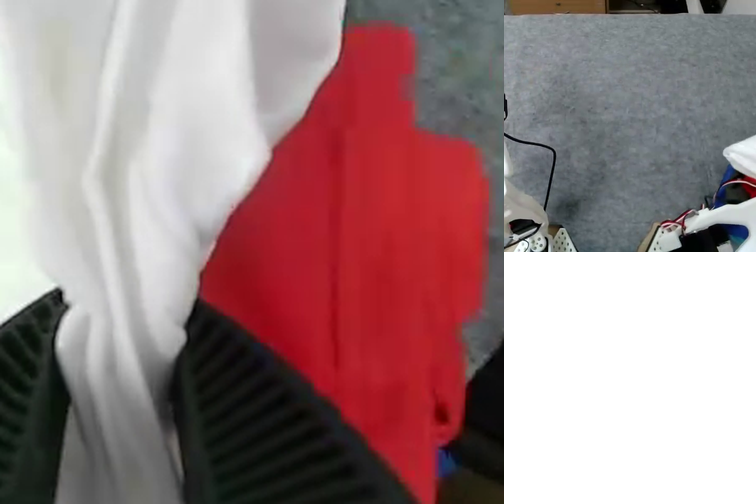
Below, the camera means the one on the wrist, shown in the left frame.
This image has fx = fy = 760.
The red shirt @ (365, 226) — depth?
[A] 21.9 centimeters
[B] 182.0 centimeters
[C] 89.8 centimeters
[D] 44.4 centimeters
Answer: A
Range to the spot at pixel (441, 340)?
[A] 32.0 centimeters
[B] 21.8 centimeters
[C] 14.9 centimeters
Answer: B
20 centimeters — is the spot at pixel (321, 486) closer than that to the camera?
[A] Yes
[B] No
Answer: A
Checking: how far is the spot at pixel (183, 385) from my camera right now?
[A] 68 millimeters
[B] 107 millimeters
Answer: B
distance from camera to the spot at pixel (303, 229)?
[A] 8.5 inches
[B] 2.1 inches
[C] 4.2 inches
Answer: A
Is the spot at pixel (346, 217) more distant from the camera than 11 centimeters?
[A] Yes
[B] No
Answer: A
